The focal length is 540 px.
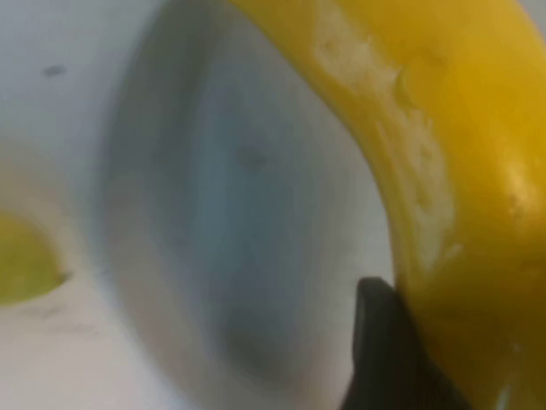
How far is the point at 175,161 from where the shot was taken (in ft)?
0.684

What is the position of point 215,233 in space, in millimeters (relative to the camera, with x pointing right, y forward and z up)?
(-23, 213, -11)

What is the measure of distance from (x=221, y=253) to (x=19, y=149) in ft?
0.280

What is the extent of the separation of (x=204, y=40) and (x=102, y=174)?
0.064 m

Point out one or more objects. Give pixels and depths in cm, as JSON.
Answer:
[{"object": "grey plate", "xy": [234, 226], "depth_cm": 21.3}]

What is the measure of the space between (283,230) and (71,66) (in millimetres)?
102

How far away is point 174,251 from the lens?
21.2 centimetres

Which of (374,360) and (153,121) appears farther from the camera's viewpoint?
(153,121)

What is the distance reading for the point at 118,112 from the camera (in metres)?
0.204

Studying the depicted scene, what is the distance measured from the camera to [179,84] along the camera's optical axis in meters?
0.205

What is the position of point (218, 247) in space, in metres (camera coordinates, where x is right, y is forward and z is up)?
(-0.022, 0.213, -0.017)

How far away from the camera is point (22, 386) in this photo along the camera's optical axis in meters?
0.211

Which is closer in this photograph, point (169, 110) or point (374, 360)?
point (374, 360)

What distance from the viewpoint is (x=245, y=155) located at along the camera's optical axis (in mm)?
211

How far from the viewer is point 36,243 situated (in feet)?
0.676

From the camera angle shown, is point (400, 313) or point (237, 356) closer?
point (400, 313)

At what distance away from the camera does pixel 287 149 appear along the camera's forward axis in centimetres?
21.0
